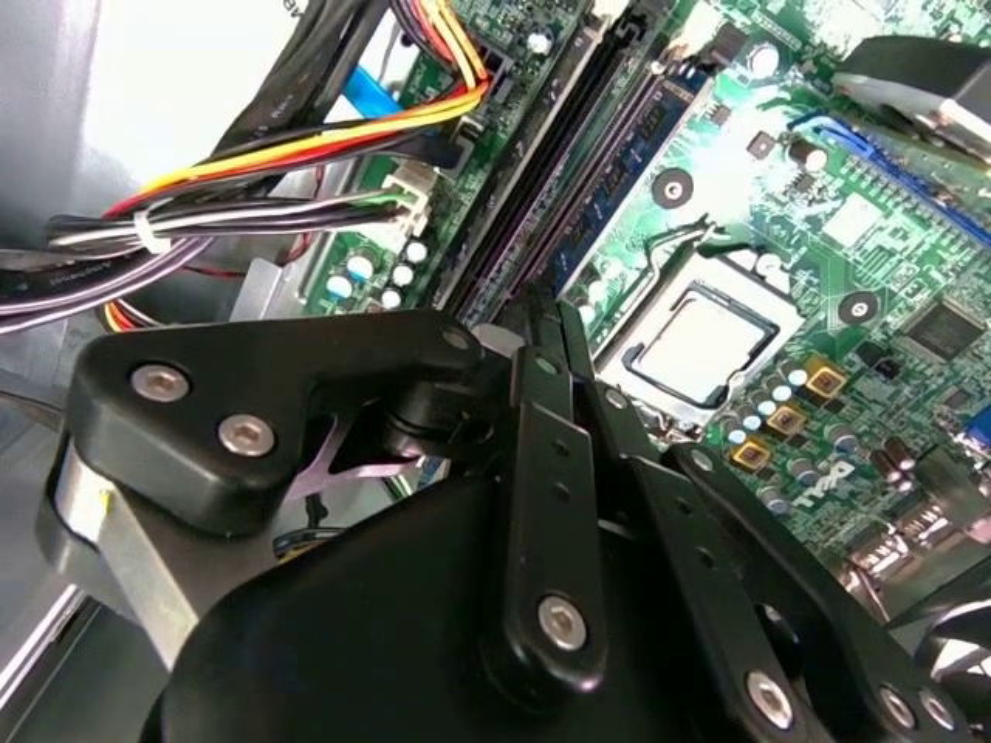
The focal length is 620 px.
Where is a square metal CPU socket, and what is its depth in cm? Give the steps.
Pixel: (706, 325)
Opposite edges: (650, 404), (748, 273)
Size in pixels = sqrt((748 - 650)^2 + (404 - 273)^2) = 164 px
Actual size: about 5.4 cm
Distance from the camera = focal length * actual size / size in pixels = 620 * 5.4 / 164 = 20.4 cm
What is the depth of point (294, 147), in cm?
12.6
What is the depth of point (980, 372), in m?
0.21
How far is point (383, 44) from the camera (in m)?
0.17
